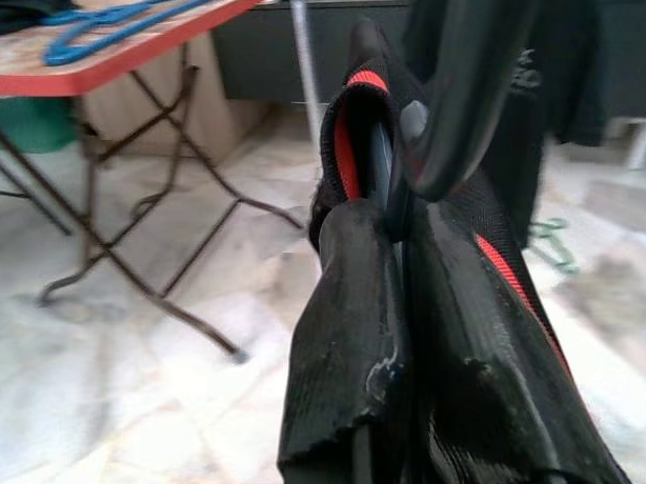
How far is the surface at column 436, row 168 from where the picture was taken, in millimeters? 65 mm
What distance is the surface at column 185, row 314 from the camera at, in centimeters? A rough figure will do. 92 cm
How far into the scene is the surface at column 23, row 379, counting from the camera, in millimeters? 949 mm
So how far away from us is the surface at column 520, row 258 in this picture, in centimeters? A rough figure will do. 11 cm
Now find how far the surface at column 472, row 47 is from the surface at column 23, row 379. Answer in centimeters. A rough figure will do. 118 cm
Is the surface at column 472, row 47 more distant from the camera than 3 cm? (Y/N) Y
